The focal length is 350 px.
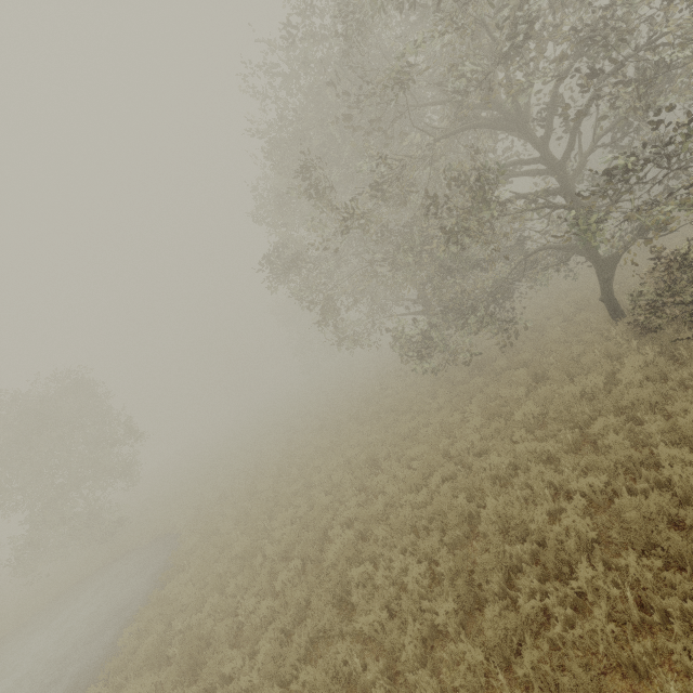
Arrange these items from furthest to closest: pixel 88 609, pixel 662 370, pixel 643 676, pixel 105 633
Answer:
pixel 88 609 > pixel 105 633 > pixel 662 370 > pixel 643 676

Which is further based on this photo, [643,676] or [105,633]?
[105,633]

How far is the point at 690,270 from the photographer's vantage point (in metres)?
8.85

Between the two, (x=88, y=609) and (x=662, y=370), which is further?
(x=88, y=609)

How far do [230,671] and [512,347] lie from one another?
48.7ft

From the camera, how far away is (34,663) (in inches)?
510

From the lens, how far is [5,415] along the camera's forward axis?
802 inches

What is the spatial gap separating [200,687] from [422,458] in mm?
7382

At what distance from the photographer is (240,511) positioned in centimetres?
1497

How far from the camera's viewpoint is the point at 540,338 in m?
14.5

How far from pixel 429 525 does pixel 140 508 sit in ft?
87.5

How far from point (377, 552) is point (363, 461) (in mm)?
5467

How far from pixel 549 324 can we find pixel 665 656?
14.7 metres

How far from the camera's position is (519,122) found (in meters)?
11.3

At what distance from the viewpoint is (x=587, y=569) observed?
480 centimetres

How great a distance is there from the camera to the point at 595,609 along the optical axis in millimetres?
4297

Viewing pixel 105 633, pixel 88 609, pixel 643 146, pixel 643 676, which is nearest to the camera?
pixel 643 676

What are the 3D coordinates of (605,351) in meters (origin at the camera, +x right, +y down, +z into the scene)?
(7.85, 0.15, 10.48)

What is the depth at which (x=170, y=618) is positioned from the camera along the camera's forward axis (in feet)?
33.0

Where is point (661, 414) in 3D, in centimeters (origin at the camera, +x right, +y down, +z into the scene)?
(662, 142, 729)

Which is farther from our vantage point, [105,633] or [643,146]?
[105,633]
